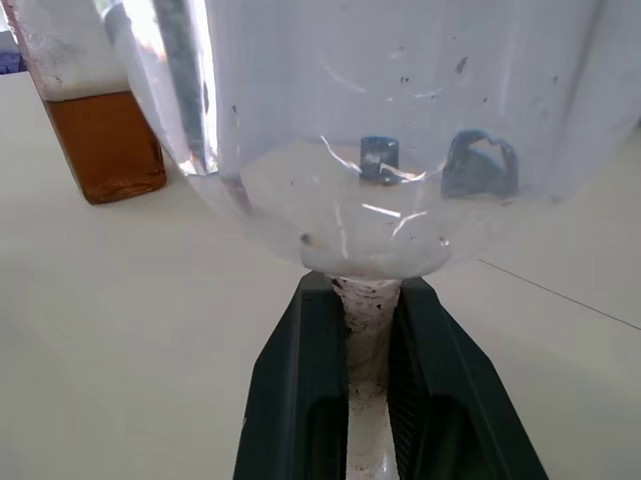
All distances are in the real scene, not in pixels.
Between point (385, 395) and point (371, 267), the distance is 29mm.
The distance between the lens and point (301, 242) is 65mm.
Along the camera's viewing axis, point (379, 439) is 85mm out.
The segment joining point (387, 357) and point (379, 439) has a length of 23mm.
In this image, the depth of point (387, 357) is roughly 76mm.
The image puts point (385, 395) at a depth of 78mm.
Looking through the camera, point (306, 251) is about 65mm away.
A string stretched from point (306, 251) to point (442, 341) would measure 27mm.
